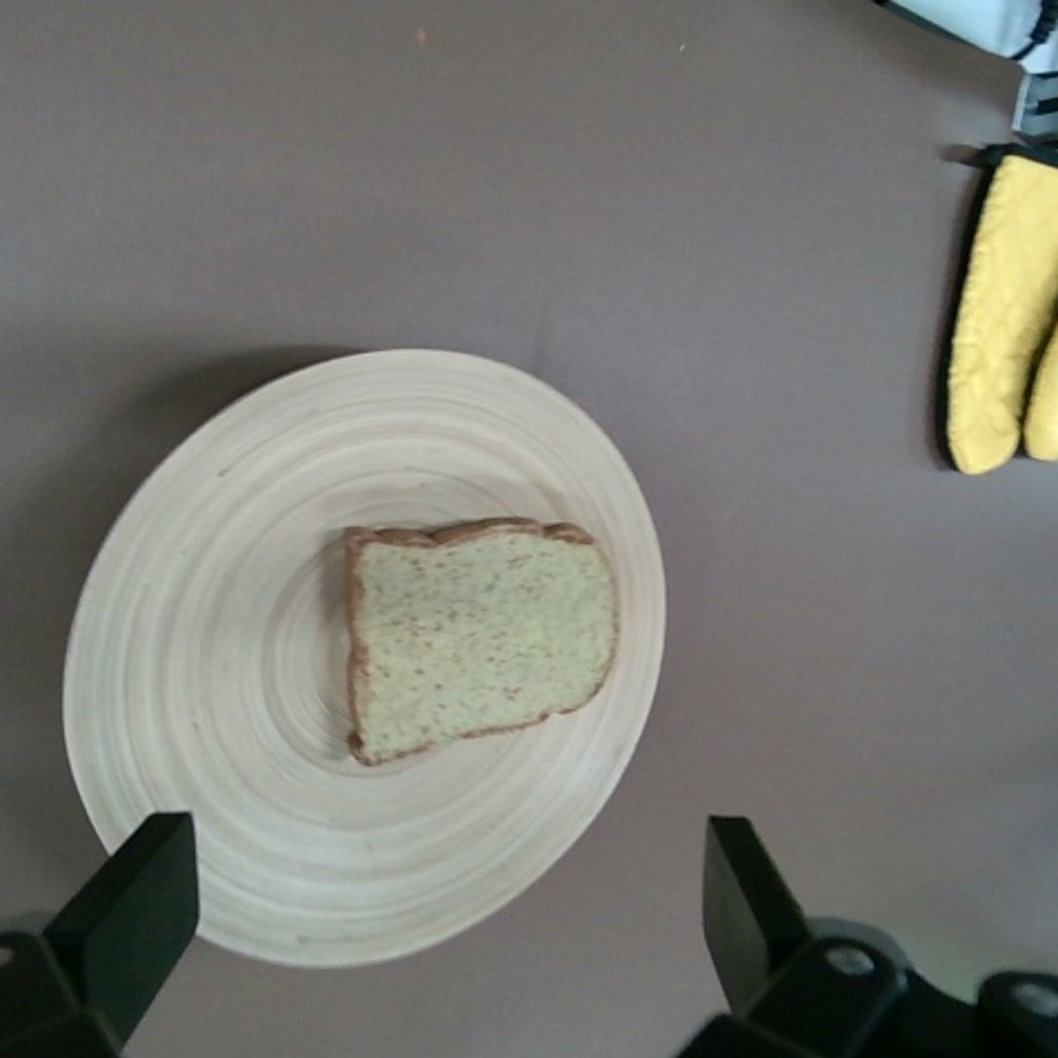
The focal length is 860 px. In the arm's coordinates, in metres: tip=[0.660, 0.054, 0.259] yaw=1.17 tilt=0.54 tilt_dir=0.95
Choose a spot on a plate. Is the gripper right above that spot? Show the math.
Plate: pixel (210, 643)
Going straight down, the gripper lands at: (194, 592)
Gap right in the picture: about 0.006 m
Gap up in the picture: about -0.027 m
Picture right, in the arm's axes = (cos(yaw), sin(yaw)) = (cos(1.17), sin(1.17)) = (0.390, 0.921)
Picture up, in the arm's axes = (-sin(yaw), cos(yaw)) = (-0.921, 0.390)
Move = gap right * picture right + gap up * picture up = 0.006 * (0.390, 0.921) + (-0.027) * (-0.921, 0.390) = (0.027, -0.005) m
Goal = tip + move = (0.660, 0.054) + (0.027, -0.005) = (0.687, 0.049) m
Length of the move = sqrt(0.027^2 + (-0.005)^2) = 0.027 m
Lined up (within 0.02 m)? 0.027 >= 0.02, so no
